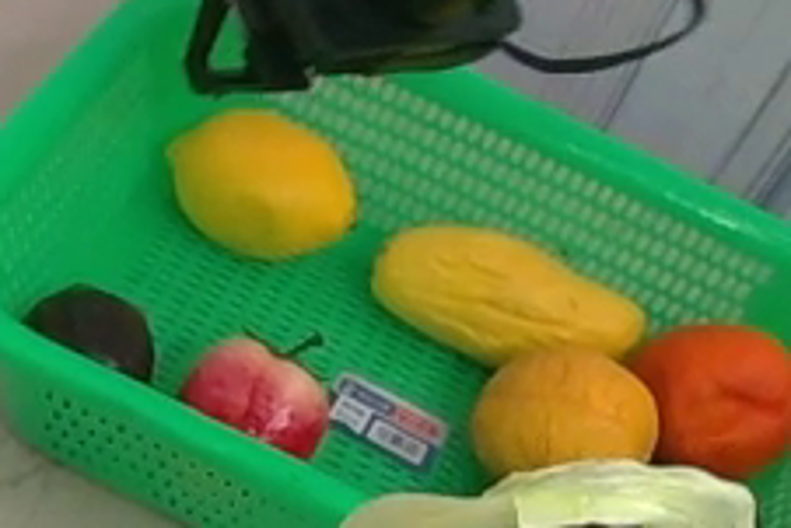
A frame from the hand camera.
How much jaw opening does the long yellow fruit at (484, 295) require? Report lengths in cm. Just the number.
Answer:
5.5
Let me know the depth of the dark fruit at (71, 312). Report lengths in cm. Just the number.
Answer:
53.2
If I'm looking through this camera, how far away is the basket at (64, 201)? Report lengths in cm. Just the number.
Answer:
57.5
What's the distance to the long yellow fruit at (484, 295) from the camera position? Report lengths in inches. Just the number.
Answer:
23.9
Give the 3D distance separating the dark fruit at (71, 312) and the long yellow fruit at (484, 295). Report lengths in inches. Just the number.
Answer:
7.4
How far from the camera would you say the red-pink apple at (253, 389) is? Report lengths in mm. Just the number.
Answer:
531
